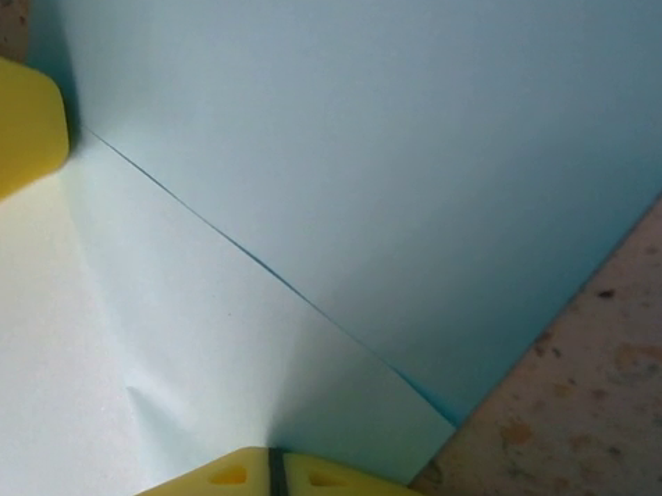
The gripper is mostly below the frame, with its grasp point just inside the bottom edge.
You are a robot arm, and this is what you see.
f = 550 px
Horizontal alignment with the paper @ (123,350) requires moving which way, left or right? For the paper @ (123,350), it's left.
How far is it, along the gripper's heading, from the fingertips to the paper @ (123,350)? 22 millimeters or so.
